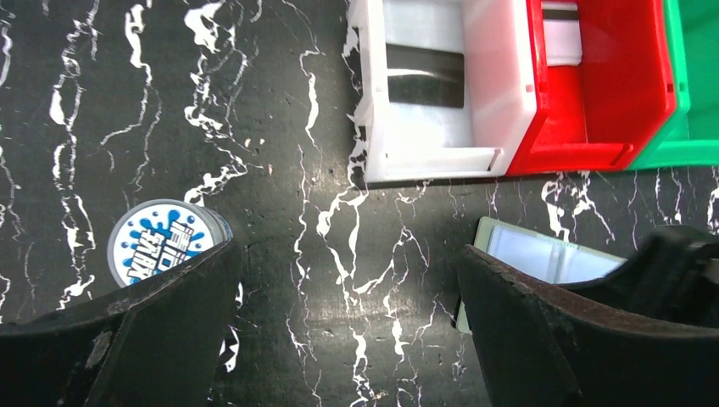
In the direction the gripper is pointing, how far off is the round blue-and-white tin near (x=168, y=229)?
5.1 cm
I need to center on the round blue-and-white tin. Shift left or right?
left
